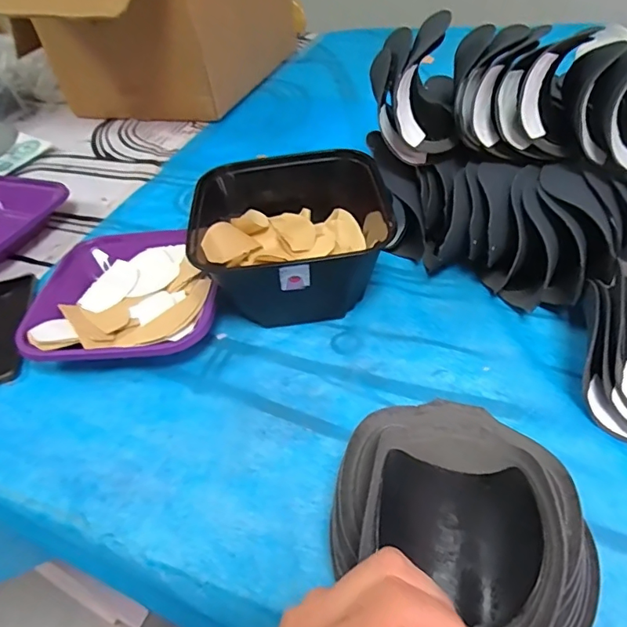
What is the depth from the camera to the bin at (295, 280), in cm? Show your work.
Edges: (186, 229), (395, 229)
Physical size across the view ≈ 20.8 cm
Size in the image = 395 - 186 = 209 px
Focal length ≈ 490 px
Distance from the camera = focal length * physical size / size in the image = 490 * 20.8 / 209 = 48.8 cm
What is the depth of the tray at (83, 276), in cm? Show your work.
Edges: (18, 326), (215, 314)
Physical size across the view ≈ 20.4 cm
Size in the image = sqrt((215 - 18)^2 + (326 - 314)^2) = 197 px
Distance from the camera = focal length * physical size / size in the image = 490 * 20.4 / 197 = 50.7 cm
